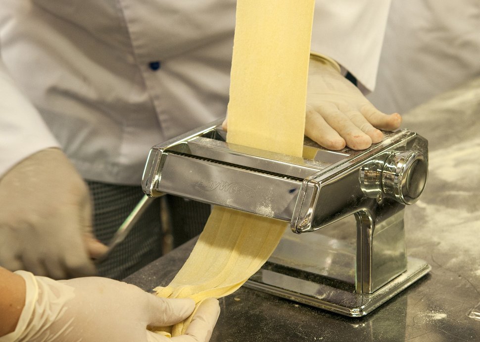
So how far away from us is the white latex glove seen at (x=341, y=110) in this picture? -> Estimated at 98.3 centimeters.
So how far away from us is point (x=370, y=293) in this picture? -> Estimated at 90.0 centimeters.
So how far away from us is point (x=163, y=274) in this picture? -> Estimated at 97.3 centimeters.
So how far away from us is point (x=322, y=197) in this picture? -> Estimated at 82.5 centimeters.
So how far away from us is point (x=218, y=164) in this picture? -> Estimated at 87.6 centimeters.
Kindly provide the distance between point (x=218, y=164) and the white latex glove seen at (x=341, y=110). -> Looks like 17.9 centimeters.
